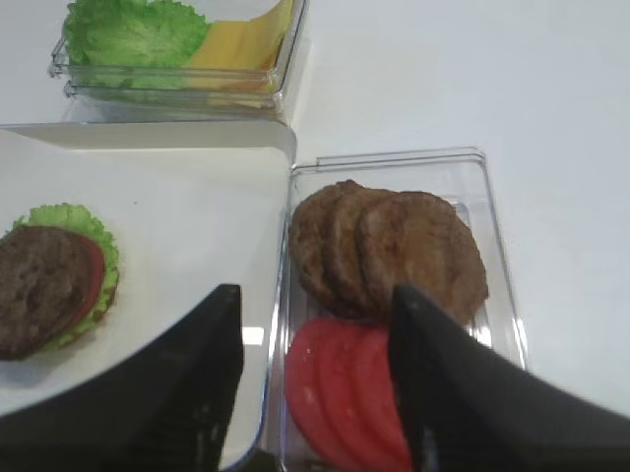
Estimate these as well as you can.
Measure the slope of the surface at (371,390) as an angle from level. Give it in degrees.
34°
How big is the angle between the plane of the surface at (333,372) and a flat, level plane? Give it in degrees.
28°
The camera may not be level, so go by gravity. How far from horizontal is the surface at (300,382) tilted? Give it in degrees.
16°
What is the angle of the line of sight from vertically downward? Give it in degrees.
29°
